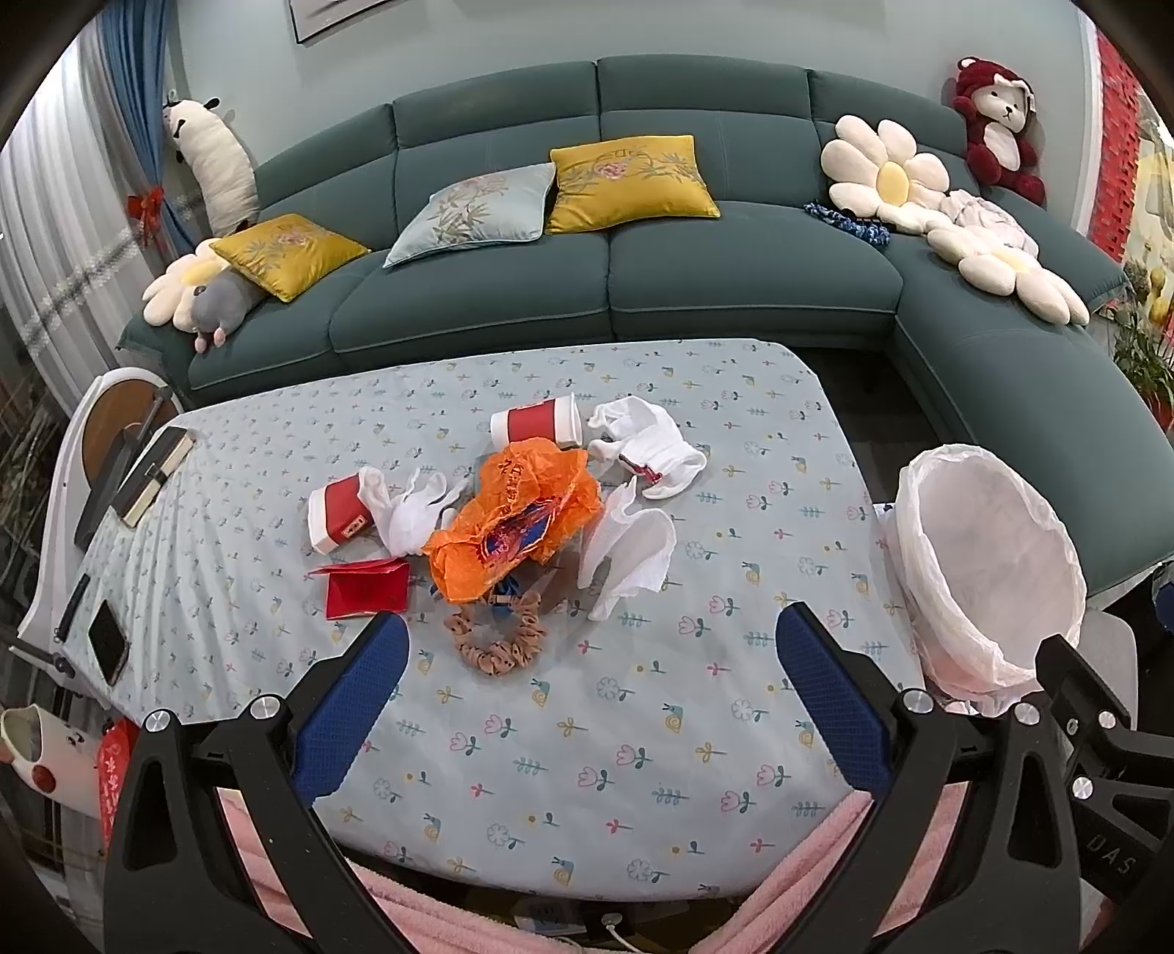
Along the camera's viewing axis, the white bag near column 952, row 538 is 41.6 centimeters out.
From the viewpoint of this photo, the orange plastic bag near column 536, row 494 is 35.3 centimeters away.
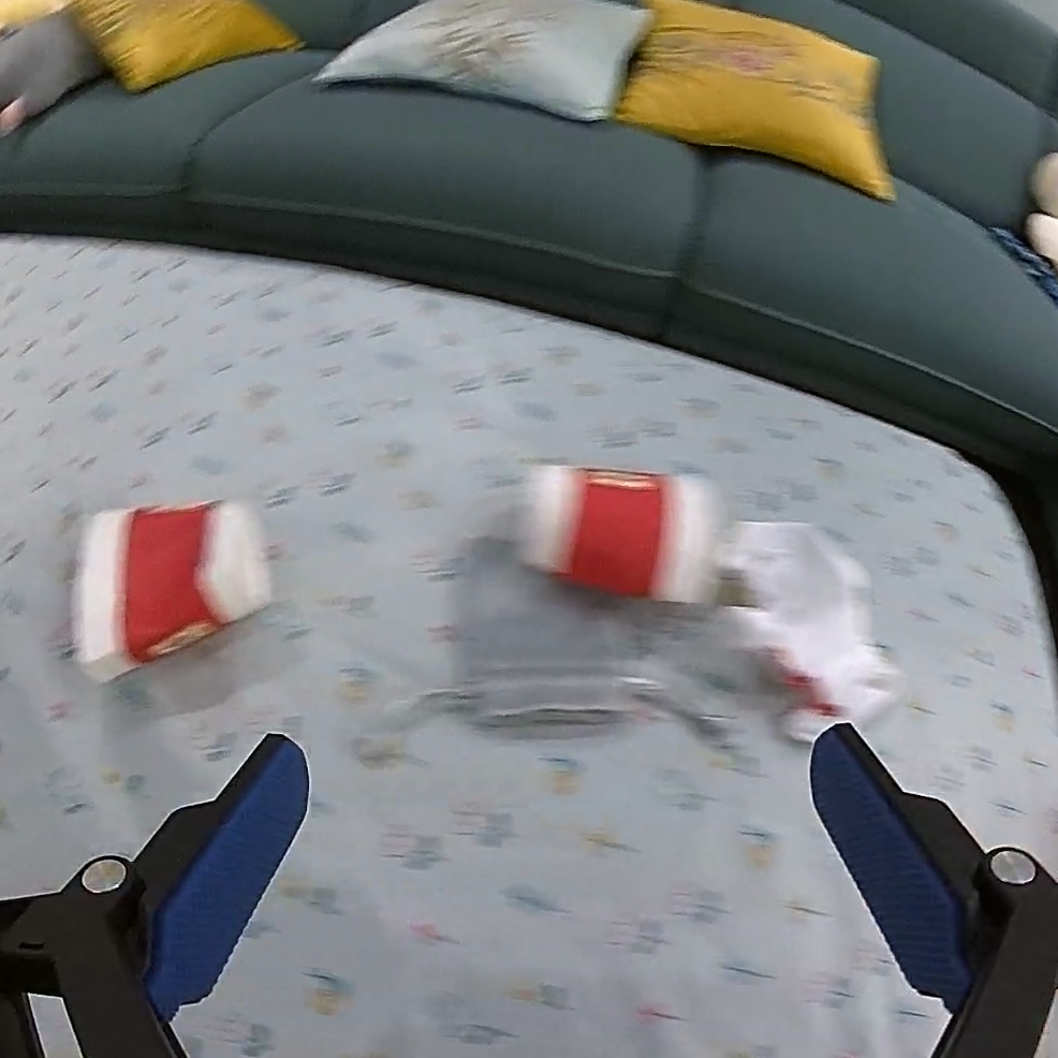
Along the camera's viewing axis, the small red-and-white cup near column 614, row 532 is 29.9 centimeters out.
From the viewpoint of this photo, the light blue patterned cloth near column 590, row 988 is 21.8 centimeters away.
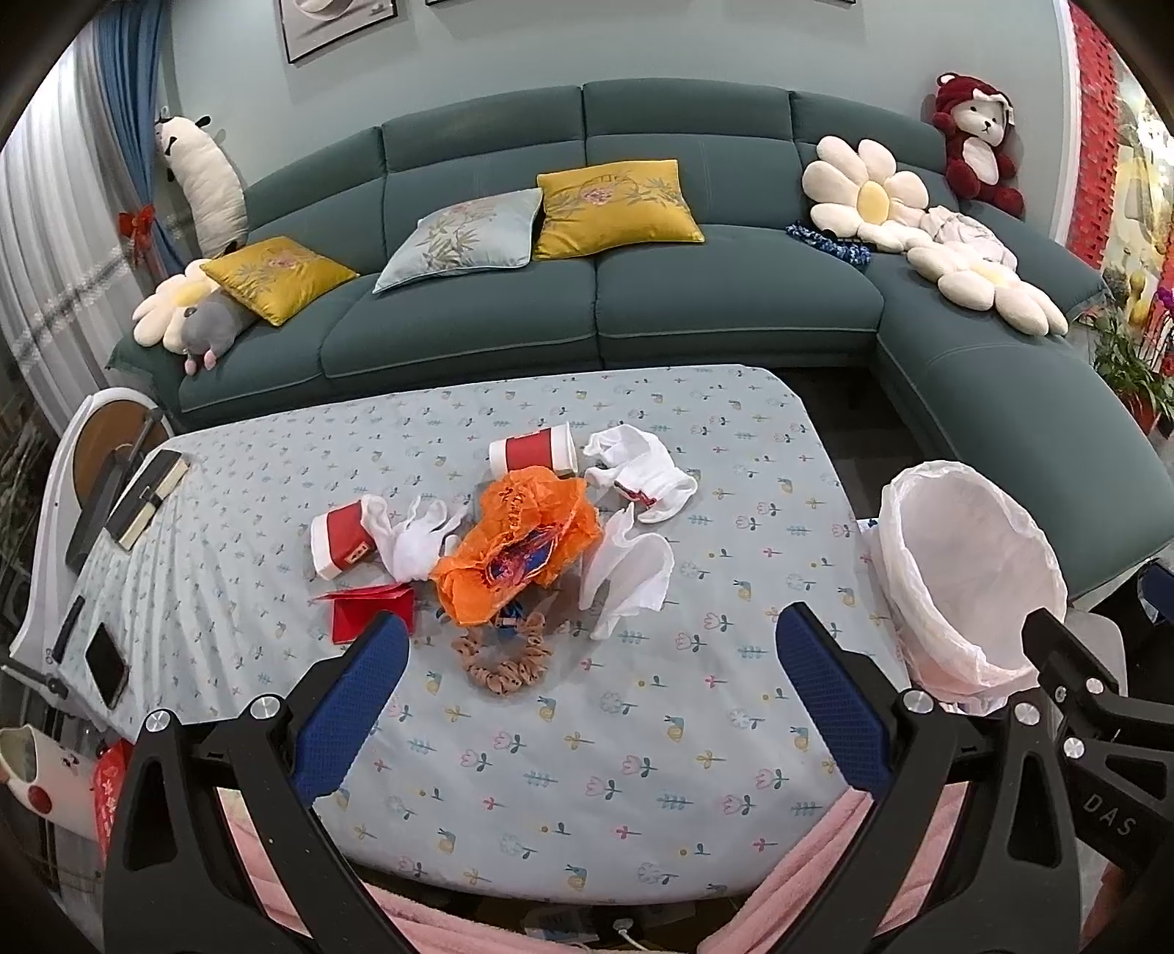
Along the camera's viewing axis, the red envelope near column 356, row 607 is 37.4 centimeters out.
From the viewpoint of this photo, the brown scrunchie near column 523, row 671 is 31.8 centimeters away.
